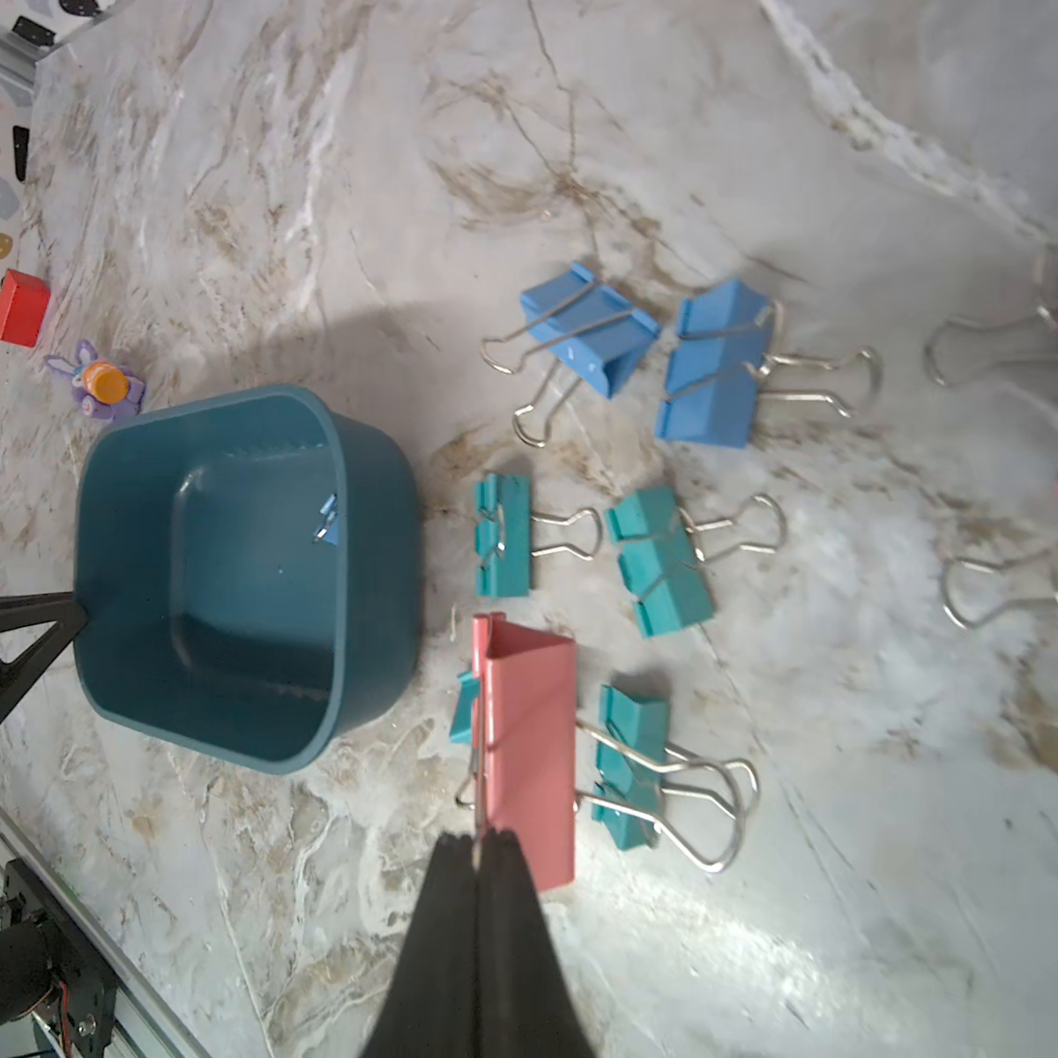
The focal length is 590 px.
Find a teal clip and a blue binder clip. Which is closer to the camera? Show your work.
Teal clip: at (506, 512), depth ~ 25.8 cm
Blue binder clip: at (589, 324), depth ~ 23.3 cm
Compare the depths: 23.3 < 25.8
Answer: blue binder clip
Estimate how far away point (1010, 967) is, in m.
0.174
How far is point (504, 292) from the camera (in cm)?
28.2
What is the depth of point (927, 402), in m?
0.190
